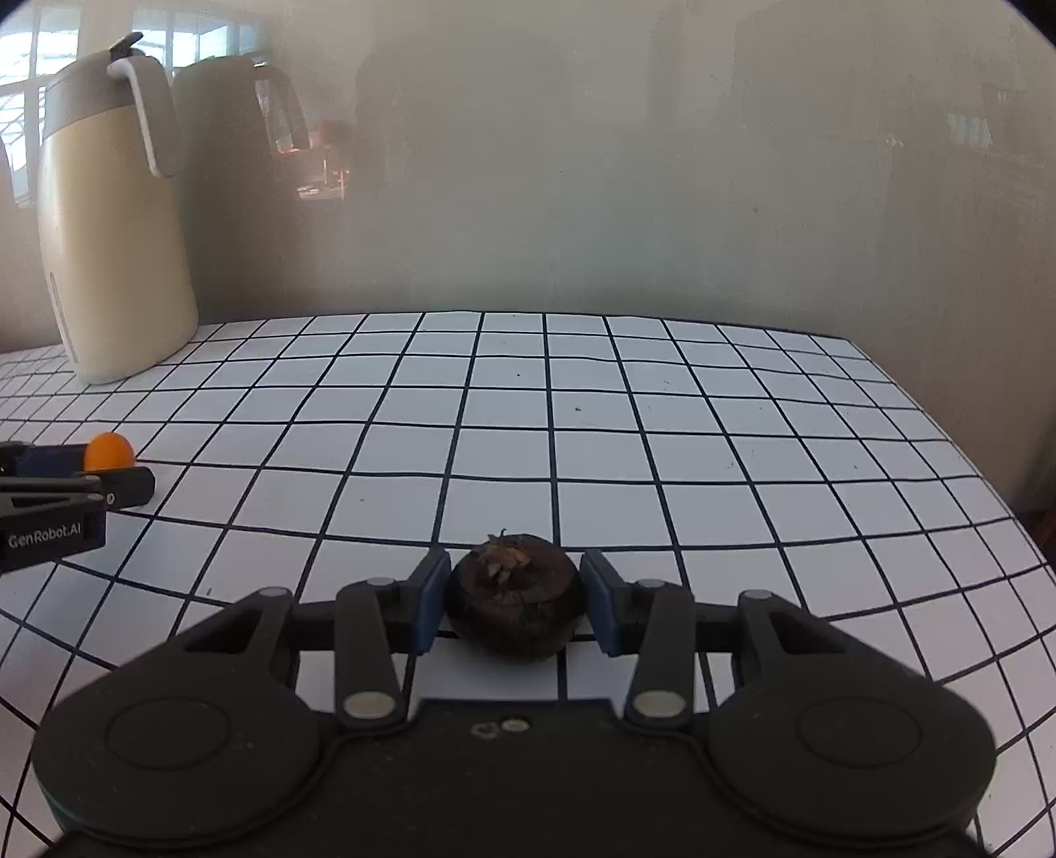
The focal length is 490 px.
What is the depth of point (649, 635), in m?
0.074
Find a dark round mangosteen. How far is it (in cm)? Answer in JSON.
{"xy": [515, 597], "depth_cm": 12.1}
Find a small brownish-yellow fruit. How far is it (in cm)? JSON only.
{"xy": [107, 451], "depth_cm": 18.8}
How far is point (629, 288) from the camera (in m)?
0.399
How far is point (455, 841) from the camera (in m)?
0.036
